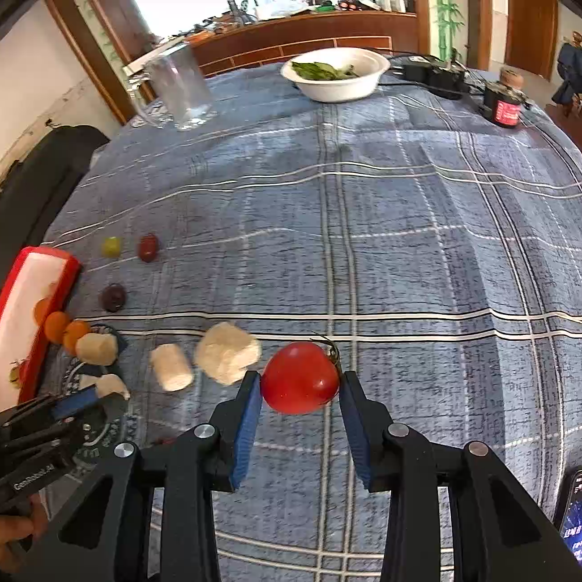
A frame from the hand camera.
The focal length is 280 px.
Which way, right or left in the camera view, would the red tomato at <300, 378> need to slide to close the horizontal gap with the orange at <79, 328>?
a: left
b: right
a
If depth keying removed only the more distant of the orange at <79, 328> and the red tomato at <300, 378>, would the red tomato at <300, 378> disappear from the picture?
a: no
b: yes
a
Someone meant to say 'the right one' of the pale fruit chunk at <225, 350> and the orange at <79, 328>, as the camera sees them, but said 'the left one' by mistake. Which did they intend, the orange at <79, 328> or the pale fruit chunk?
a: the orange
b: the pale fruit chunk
b
